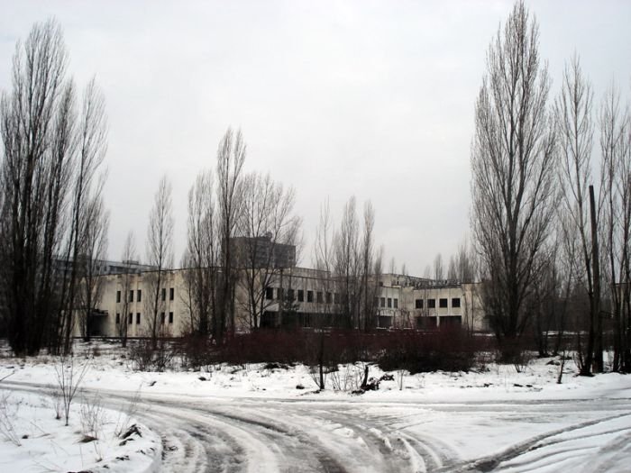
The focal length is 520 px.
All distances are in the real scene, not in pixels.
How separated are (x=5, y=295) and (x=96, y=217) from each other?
347 inches

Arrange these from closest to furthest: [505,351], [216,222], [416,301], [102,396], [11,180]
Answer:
[102,396] < [505,351] < [11,180] < [216,222] < [416,301]

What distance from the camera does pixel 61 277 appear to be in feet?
103

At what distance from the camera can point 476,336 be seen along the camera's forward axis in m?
19.7

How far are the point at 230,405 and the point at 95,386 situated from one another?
5.98m

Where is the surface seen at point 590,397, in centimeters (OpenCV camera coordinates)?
(656, 385, 1242)

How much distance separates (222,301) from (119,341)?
18.8 meters

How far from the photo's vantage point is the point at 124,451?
6.43 metres

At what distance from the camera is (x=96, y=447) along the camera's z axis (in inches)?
263

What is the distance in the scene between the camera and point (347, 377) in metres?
15.5

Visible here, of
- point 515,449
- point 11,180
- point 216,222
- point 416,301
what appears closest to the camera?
point 515,449

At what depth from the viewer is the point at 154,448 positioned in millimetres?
6859

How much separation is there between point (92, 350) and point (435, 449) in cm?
2889

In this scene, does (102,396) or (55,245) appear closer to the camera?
(102,396)

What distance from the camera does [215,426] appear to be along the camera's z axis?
9320 millimetres

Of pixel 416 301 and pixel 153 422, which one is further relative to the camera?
pixel 416 301

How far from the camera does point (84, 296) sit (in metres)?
49.3

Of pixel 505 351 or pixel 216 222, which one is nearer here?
pixel 505 351

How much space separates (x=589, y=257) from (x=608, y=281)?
13.3ft

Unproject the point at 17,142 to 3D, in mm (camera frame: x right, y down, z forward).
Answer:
(-15005, -4722, 26250)

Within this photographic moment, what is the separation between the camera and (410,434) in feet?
27.1

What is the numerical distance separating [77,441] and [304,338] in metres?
12.8

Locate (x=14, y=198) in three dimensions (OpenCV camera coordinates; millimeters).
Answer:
(-14979, -1886, 25969)
